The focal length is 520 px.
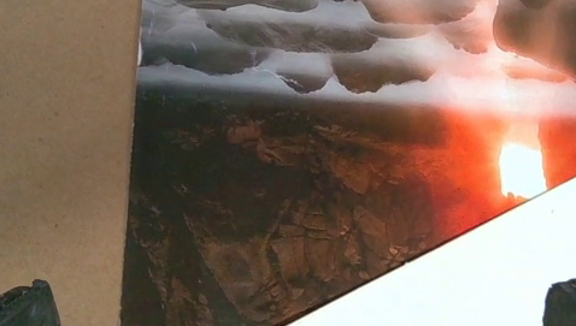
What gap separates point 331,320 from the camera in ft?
0.613

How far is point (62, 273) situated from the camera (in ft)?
0.566

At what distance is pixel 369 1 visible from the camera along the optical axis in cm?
20.3

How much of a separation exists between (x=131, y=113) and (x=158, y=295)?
0.205 ft

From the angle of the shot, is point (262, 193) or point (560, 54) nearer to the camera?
point (262, 193)

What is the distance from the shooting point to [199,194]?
18.3 centimetres

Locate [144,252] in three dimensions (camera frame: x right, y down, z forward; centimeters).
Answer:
(-4.8, 3.0, 17.8)

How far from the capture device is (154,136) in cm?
18.2

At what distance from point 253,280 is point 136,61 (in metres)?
0.087

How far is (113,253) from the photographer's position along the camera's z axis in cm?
17.6

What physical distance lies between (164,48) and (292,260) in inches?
3.48

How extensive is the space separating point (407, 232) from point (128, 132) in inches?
4.23

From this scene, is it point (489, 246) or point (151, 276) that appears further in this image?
point (489, 246)

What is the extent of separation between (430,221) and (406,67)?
0.060m

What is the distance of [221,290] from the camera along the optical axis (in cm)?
18.1

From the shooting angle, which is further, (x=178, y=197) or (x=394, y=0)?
(x=394, y=0)

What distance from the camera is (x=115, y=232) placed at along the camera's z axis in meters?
0.177

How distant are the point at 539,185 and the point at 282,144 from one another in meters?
0.105

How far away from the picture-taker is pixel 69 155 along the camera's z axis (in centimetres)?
17.6

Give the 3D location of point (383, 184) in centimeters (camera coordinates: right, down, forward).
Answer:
(3.6, 0.8, 19.6)

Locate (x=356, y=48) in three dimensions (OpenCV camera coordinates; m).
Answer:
(0.026, -0.044, 0.200)
